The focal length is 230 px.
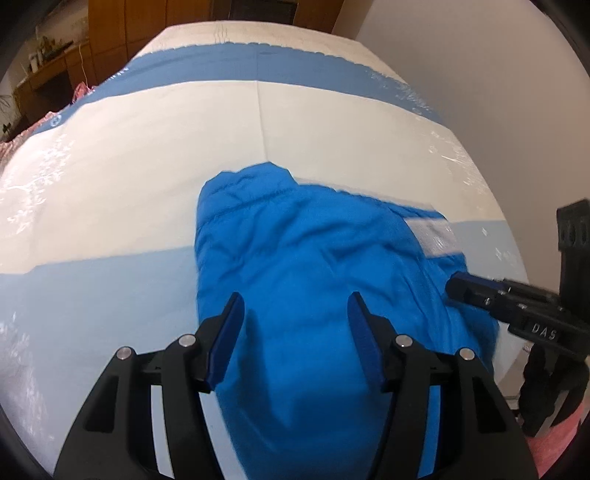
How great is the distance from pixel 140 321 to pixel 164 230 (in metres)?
0.093

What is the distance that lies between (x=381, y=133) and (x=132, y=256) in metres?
0.433

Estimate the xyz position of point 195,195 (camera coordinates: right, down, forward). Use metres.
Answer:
(-0.109, -0.052, 0.225)

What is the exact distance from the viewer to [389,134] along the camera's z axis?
380 mm

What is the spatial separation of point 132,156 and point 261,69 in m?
0.337

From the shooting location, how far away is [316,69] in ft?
1.465

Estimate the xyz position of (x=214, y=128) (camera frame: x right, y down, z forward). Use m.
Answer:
(-0.113, -0.158, 0.271)

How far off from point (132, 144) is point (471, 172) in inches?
28.68

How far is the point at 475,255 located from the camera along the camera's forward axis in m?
0.306

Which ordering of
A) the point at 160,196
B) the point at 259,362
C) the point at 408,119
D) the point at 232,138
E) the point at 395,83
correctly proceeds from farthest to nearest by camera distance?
the point at 395,83 > the point at 408,119 > the point at 232,138 > the point at 160,196 > the point at 259,362

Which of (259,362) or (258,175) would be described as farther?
(258,175)

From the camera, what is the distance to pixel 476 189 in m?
0.415

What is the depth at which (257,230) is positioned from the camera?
0.505 feet

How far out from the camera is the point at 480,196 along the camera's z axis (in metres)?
0.408

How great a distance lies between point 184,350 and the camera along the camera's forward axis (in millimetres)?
65

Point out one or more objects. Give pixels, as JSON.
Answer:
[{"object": "blue padded jacket", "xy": [295, 259]}]

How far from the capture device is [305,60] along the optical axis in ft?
1.522

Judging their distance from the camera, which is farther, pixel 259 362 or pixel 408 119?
pixel 408 119
